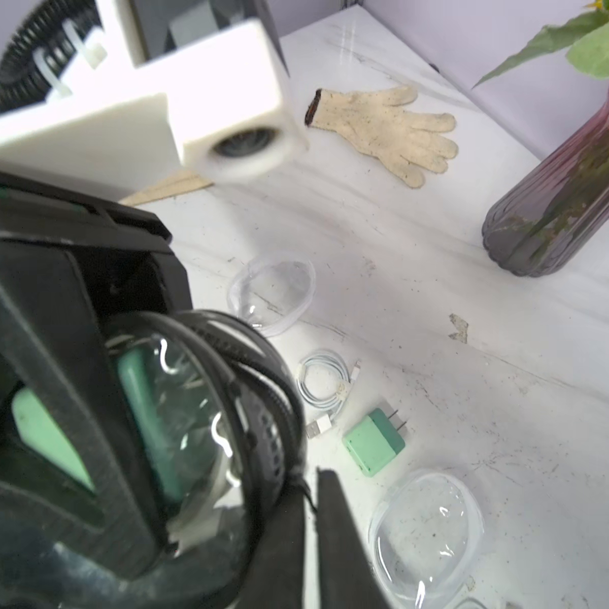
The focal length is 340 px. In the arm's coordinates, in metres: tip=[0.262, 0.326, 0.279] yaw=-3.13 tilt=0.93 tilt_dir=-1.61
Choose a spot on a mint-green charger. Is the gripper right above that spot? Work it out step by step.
Mint-green charger: pixel (374, 444)
Where the gripper would land: (308, 492)
Offset right in the picture ≈ 0.074 m
Offset up in the picture ≈ 0.032 m
Picture right, in the arm's axes = (cos(yaw), sin(yaw)) = (cos(-3.13), sin(-3.13)) = (-1.000, -0.012)
Picture up, in the arm's axes = (-sin(yaw), cos(yaw)) = (0.012, -1.000)
Move = offset right · picture right + offset up · picture up = 0.074 · (-1.000, -0.012) + 0.032 · (0.012, -1.000) = (-0.074, -0.033) m
Target = tip + move = (0.262, 0.326) + (-0.074, -0.033) = (0.188, 0.293) m
Distance to move = √((-0.074)² + (-0.033)²) = 0.081 m
Lined up (within 0.02 m)? 0.081 ≥ 0.02, so no
